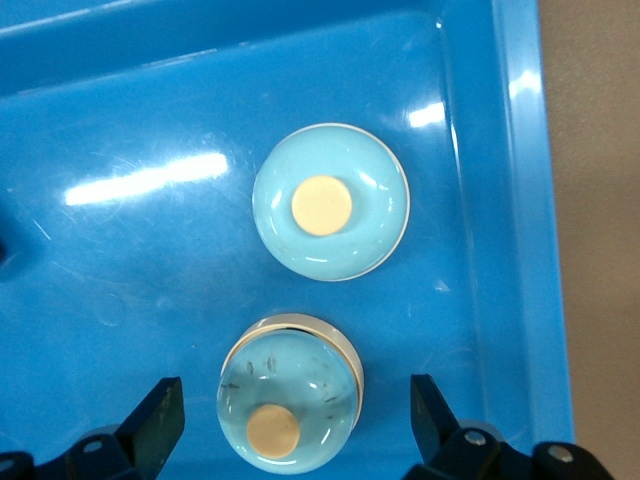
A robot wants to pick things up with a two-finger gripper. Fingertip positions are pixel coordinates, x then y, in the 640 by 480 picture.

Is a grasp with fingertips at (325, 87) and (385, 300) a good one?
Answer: Yes

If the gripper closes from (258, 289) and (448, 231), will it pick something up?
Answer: No

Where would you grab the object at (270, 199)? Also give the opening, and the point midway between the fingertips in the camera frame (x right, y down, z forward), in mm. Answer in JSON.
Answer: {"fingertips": [[298, 104], [364, 297]], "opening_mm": 82, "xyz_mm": [4, -16, 155]}

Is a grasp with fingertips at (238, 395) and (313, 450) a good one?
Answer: Yes

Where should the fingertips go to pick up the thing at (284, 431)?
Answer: [[221, 407], [329, 441]]

